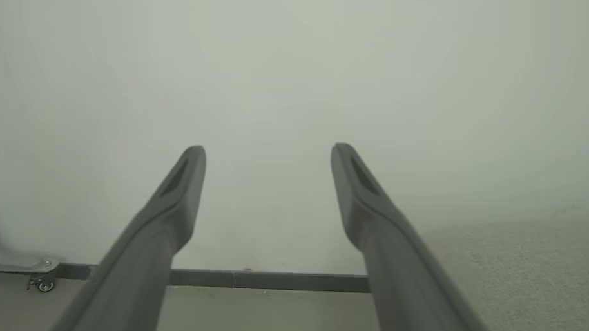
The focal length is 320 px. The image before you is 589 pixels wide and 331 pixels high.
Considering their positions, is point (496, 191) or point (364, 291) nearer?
point (496, 191)

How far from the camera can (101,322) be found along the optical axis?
0.186 ft

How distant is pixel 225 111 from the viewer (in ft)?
2.082

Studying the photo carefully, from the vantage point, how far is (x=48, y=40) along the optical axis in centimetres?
58.7

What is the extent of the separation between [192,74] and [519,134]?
624mm

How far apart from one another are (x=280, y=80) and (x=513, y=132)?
0.440m

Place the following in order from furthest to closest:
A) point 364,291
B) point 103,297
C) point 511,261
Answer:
point 364,291, point 511,261, point 103,297

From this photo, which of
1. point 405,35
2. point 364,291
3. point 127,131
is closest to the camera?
point 405,35

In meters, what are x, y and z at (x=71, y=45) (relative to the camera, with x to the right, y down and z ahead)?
(-0.448, -0.244, 0.591)

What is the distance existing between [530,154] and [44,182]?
3.475ft

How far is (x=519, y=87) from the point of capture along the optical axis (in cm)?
60.4

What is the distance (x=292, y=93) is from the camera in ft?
2.028

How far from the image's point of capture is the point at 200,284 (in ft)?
2.652

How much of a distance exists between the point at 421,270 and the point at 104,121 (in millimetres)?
734

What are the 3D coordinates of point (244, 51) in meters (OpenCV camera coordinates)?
(-0.093, -0.212, 0.590)

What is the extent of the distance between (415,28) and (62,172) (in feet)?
2.641

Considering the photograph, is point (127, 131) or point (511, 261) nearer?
point (511, 261)

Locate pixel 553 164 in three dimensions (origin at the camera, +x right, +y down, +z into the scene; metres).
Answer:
(0.489, -0.002, 0.664)

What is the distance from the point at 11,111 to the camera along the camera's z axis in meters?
0.644

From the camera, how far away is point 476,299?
324 millimetres

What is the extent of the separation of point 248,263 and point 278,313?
0.137 meters

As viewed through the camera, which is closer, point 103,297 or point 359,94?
point 103,297

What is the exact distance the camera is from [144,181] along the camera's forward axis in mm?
704
